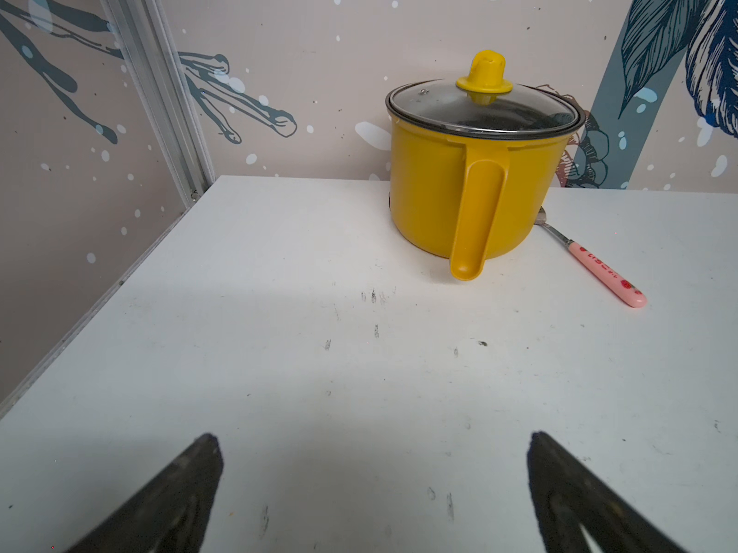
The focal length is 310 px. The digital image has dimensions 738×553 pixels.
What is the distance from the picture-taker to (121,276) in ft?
1.213

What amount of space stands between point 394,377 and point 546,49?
0.402m

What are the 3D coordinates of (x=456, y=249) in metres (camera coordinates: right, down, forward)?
(0.070, -0.020, 0.245)

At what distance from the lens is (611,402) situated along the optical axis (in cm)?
21.1

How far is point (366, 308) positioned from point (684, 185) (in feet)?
1.693

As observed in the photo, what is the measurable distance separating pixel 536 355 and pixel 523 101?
7.75 inches

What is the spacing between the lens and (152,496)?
0.071 m

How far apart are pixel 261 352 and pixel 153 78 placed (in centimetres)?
36.5

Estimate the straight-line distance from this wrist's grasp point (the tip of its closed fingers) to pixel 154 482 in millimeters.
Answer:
56

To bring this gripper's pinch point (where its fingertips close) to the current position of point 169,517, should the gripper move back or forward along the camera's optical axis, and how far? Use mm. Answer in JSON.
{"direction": "back", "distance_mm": 22}

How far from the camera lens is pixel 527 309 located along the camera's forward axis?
0.269 metres

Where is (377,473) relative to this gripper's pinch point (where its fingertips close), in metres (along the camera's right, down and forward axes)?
(0.005, 0.058, 0.085)

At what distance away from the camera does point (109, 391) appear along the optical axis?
0.217 metres

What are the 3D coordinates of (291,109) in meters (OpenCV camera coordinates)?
(-0.105, -0.213, 0.420)

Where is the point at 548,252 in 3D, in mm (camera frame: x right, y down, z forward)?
(188, -24, 325)

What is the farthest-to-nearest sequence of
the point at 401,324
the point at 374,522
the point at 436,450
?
1. the point at 401,324
2. the point at 436,450
3. the point at 374,522

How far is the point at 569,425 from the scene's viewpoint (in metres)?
0.199

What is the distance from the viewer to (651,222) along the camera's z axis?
1.196 feet

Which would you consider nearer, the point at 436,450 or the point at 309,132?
the point at 436,450

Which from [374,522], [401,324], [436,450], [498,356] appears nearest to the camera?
[374,522]

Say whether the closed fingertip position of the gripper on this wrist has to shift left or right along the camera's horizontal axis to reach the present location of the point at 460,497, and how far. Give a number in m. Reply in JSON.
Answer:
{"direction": "right", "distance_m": 0.049}

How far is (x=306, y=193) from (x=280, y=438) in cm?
29.8

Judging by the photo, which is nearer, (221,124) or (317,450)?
(317,450)

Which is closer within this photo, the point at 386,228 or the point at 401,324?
the point at 401,324

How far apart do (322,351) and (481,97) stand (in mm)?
232

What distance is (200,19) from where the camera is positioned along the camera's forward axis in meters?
0.364

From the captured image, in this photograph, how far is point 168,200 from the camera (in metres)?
0.441
